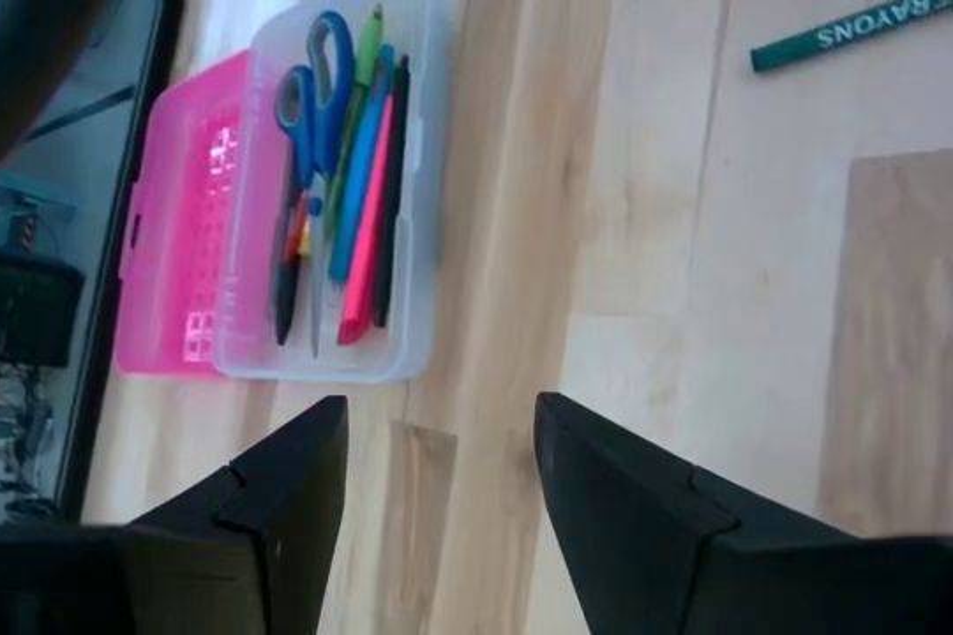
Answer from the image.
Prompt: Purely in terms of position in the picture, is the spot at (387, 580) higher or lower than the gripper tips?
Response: Lower.

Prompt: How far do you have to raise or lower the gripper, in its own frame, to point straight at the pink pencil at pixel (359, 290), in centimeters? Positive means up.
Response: -3

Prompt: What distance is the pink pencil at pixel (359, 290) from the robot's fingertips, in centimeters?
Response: 19

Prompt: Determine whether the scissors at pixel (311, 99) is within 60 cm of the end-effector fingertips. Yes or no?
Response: Yes.

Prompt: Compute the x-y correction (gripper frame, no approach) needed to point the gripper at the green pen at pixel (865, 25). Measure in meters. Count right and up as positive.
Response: (+0.14, +0.08)

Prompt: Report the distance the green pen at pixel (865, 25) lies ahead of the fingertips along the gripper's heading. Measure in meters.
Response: 0.11

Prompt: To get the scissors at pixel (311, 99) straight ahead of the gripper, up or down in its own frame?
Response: up

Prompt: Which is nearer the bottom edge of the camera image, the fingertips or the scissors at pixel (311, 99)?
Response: The fingertips.

